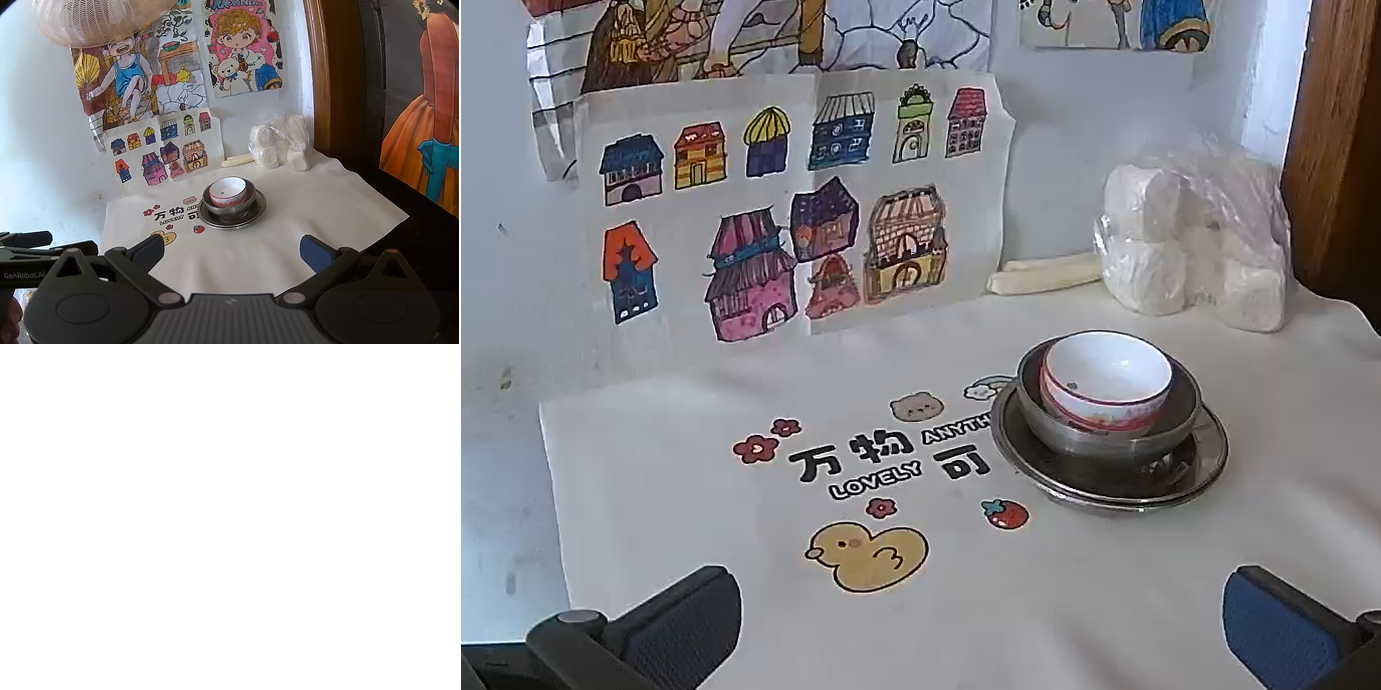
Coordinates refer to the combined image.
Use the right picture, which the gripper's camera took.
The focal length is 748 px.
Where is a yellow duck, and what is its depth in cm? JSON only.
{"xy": [865, 555], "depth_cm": 45.7}
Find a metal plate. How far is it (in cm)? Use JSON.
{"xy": [1204, 469], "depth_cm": 51.1}
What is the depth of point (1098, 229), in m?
0.72
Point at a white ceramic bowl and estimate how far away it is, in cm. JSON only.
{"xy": [1107, 380], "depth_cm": 51.8}
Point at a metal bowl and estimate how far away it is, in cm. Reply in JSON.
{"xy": [1180, 416], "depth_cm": 49.6}
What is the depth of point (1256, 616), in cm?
12.2
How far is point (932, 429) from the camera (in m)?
0.57
